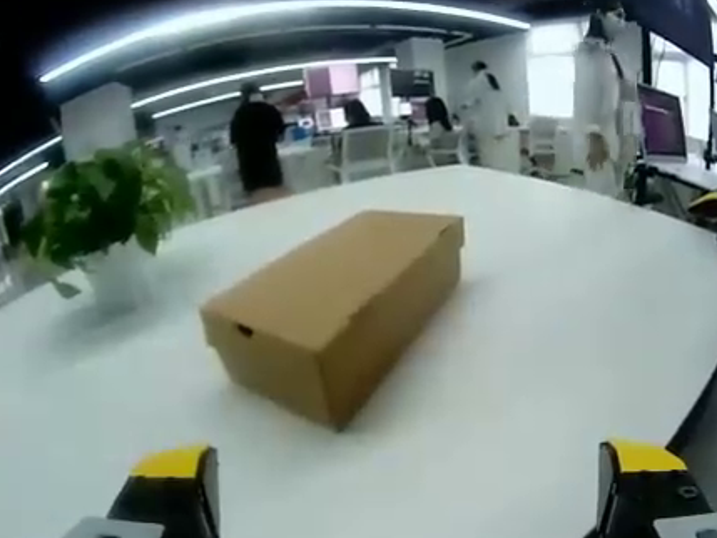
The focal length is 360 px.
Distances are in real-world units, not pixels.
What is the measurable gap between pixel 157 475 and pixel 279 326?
188 millimetres

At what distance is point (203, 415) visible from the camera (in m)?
0.307

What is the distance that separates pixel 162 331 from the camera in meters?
0.470

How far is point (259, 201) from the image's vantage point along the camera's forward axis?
288.3cm

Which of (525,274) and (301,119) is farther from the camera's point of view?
(301,119)

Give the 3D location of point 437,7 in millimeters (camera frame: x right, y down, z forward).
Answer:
(921, -3668, 3843)

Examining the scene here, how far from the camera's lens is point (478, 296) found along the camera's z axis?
0.432 meters

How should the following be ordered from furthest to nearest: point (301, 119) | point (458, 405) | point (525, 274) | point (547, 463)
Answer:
point (301, 119), point (525, 274), point (458, 405), point (547, 463)

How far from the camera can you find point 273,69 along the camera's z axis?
532.2 cm

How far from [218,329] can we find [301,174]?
9.790 ft

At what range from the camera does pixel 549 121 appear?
13.473 ft

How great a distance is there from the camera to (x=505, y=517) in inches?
6.84

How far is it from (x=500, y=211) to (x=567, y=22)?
5.492 meters

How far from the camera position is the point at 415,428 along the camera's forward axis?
26.3 cm

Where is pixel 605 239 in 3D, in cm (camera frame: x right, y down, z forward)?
(45.7, -6.3, 54.2)

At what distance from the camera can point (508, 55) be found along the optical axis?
480.6cm

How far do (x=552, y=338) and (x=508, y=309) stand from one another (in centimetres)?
7.2

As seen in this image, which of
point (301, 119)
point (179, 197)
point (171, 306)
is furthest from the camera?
point (301, 119)

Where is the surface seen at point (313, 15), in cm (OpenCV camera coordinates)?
(-79.9, -369.0, 417.8)

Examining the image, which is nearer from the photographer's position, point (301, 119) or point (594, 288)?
point (594, 288)

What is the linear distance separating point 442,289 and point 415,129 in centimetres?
389.3

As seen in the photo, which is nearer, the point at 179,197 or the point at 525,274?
the point at 525,274

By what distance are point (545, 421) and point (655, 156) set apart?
3.211 ft
